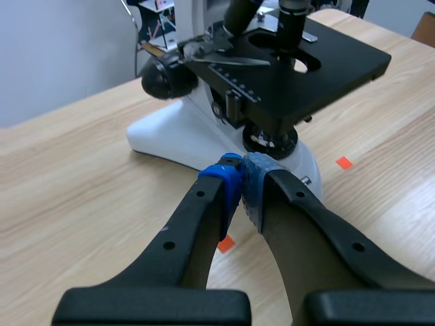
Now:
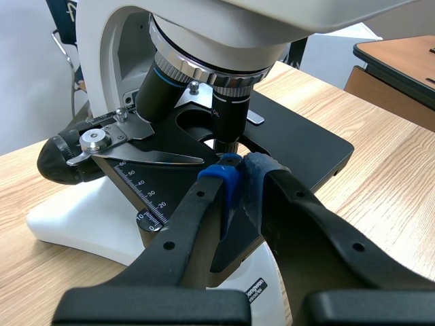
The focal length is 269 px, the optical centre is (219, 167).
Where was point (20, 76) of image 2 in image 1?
[92, 38]
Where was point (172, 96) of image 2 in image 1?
[250, 11]
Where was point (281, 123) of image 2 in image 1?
[331, 41]
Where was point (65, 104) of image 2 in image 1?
[128, 64]
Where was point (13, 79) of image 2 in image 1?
[87, 41]
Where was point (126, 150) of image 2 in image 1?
[214, 56]
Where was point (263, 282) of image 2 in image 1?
[308, 179]
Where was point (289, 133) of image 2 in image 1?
[337, 48]
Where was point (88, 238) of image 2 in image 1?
[171, 146]
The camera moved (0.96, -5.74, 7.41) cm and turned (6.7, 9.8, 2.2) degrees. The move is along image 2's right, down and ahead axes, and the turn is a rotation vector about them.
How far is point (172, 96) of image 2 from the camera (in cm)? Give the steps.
Same point in image 1: (250, 11)
Lens distortion: small
With the camera's turn undone = (250, 11) rotated by (-6.7, -9.8, -2.2) degrees = (198, 51)
Shift in y = 51 - 96 = -45 px
Pixels from centre = 51 - 167 = -116 px
Depth = (focal length · move down - pixels from centre · move ahead) / shift = (269 · (-5.74) - (-116) · 7.41) / (-45) = (-1544.06 - (-859.56)) / (-45) = -684.5 / (-45) = 15.2 cm
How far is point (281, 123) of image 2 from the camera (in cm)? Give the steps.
Same point in image 1: (331, 41)
Lens distortion: small
With the camera's turn undone = (331, 41) rotated by (-6.7, -9.8, -2.2) degrees = (273, 80)
Shift in y = 80 - 123 = -43 px
Pixels from centre = 80 - 167 = -87 px
Depth = (focal length · move down - pixels from centre · move ahead) / shift = (269 · (-5.74) - (-87) · 7.41) / (-43) = (-1544.06 - (-644.67)) / (-43) = -899.39 / (-43) = 20.9 cm
